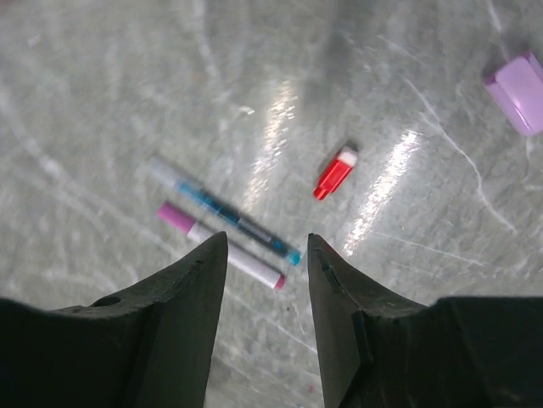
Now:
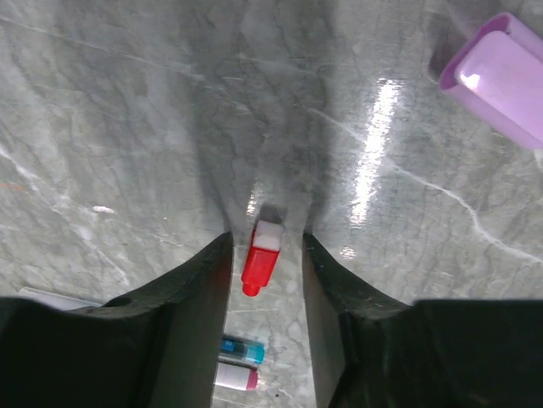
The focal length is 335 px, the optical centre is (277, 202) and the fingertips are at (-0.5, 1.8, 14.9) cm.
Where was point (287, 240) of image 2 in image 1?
[356, 166]
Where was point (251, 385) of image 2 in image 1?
[278, 286]
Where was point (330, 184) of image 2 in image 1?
[398, 132]
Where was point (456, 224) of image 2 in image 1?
[467, 184]
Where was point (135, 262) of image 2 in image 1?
[244, 156]
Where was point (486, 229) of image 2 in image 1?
[484, 193]
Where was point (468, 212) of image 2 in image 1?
[477, 177]
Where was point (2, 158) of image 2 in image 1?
[202, 56]
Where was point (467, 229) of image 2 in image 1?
[472, 190]
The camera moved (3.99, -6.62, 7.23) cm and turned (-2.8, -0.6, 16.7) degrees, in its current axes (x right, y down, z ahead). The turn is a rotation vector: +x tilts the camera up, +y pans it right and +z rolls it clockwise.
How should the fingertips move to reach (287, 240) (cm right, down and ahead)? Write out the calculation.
Match in image 1: (356, 166)
Lens distortion: small
Without the rotation = (356, 166) rotated by (2.8, 0.6, -16.7) degrees = (344, 127)
Shift in y = 127 - 240 = -113 px
Pixels from centre = 127 - 202 = -75 px
Depth = (focal length × move down - pixels from centre × move ahead) / shift = (335 × (-6.62) - (-75) × 7.23) / (-113) = (-2217.7 - (-542.25)) / (-113) = -1675.45 / (-113) = 14.8 cm
Right of the camera = (x - centre x) × depth / focal length = (287 - 277) × 14.8 / 335 = 0.4 cm
Down from the camera = (y - centre y) × depth / focal length = (240 - 202) × 14.8 / 335 = 1.7 cm
Offset = (right, down, depth) - fingertips = (0.4, 1.7, 14.8) - (-0.5, 1.8, 14.9) = (0.9, -0.1, -0.1) cm
Would the fingertips close on that exact spot? yes
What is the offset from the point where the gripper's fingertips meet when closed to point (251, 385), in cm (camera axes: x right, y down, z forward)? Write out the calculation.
Match in image 1: (278, 286)
Lens distortion: small
Without the rotation = (278, 286) rotated by (2.8, 0.6, -16.7) degrees = (303, 265)
Shift in y = 265 - 385 = -120 px
Pixels from centre = 265 - 202 = 63 px
Depth = (focal length × move down - pixels from centre × move ahead) / shift = (335 × (-6.62) - 63 × 7.23) / (-120) = (-2217.7 - 455.49) / (-120) = -2673.19 / (-120) = 22.3 cm
Right of the camera = (x - centre x) × depth / focal length = (251 - 277) × 22.3 / 335 = -1.7 cm
Down from the camera = (y - centre y) × depth / focal length = (385 - 202) × 22.3 / 335 = 12.2 cm
Offset = (right, down, depth) - fingertips = (-1.7, 12.2, 22.3) - (-0.5, 1.8, 14.9) = (-1.2, 10.4, 7.4) cm
Would the fingertips close on that exact spot? no
